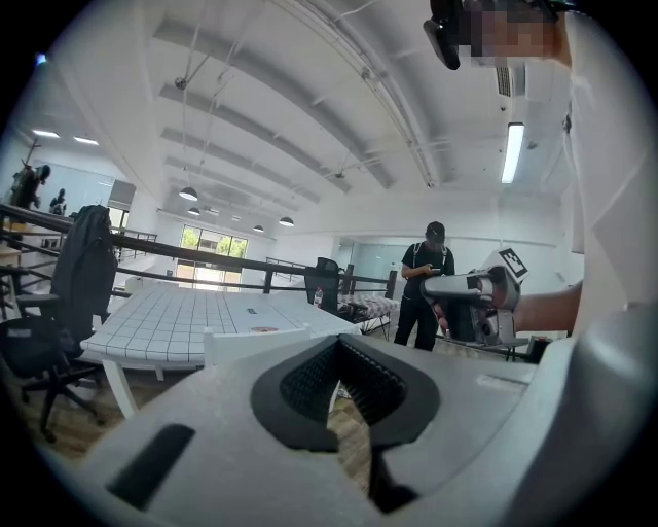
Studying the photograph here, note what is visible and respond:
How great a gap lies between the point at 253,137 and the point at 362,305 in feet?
13.742

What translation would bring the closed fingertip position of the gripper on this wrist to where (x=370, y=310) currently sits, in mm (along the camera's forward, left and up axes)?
(1534, -394, -498)

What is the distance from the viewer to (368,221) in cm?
443.2

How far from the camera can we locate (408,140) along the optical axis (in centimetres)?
216.0

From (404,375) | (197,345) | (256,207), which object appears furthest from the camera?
(256,207)

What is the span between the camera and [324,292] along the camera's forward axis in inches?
68.33

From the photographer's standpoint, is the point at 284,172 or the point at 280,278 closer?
the point at 284,172

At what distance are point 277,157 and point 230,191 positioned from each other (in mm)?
2758

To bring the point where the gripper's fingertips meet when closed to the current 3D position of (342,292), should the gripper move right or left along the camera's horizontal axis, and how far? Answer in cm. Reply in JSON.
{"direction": "right", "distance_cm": 12.7}

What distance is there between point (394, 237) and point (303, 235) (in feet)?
10.994

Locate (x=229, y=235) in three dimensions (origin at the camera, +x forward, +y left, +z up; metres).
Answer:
(5.357, 4.057, 0.978)

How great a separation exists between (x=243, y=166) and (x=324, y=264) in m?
4.179

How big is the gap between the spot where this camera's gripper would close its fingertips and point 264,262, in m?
1.441

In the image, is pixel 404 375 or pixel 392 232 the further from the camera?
pixel 392 232

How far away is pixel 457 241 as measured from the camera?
2.960 m

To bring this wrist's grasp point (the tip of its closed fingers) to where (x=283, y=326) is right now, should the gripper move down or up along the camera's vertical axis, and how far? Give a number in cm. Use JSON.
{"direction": "down", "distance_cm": 28.4}

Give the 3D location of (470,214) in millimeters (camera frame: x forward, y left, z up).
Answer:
(2756, -3051, 1025)

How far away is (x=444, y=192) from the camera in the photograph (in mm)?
3163

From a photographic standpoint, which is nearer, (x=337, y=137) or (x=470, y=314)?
(x=470, y=314)

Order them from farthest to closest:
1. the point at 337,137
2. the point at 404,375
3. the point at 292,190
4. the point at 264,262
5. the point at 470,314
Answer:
the point at 292,190, the point at 337,137, the point at 264,262, the point at 470,314, the point at 404,375

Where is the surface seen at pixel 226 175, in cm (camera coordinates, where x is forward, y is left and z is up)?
(416.6, 354.6, 280.4)

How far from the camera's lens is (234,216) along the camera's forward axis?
5523 millimetres

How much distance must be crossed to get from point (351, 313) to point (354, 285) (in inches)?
30.78

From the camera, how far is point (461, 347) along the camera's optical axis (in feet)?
7.584

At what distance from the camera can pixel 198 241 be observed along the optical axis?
183.95 inches

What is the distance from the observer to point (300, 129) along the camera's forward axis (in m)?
2.668

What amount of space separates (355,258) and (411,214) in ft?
7.553
